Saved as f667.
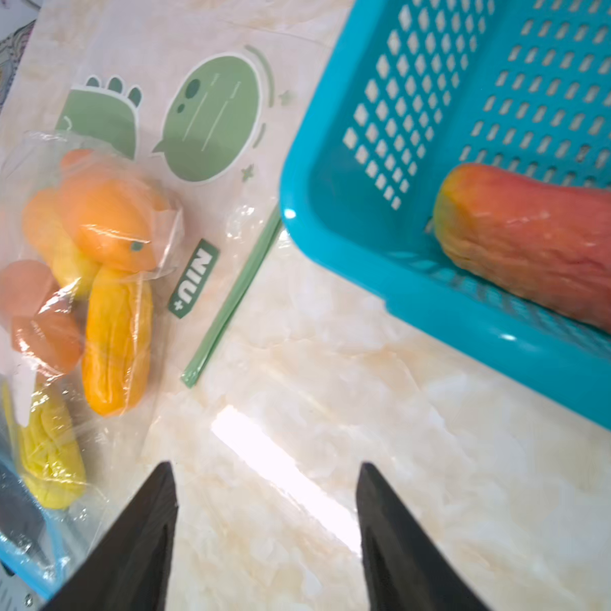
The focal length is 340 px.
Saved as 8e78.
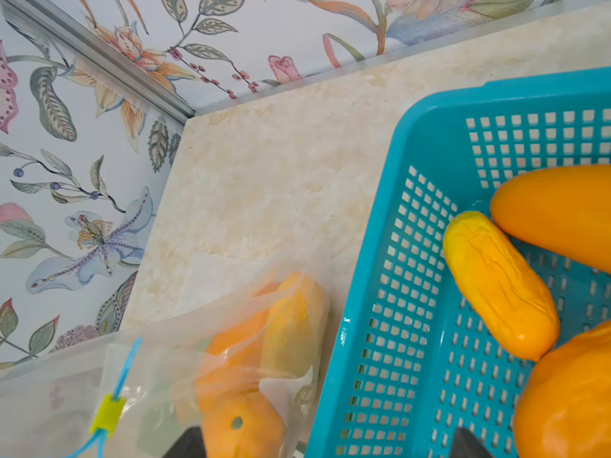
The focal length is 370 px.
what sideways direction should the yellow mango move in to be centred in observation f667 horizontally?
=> right
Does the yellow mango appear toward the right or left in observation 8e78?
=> right
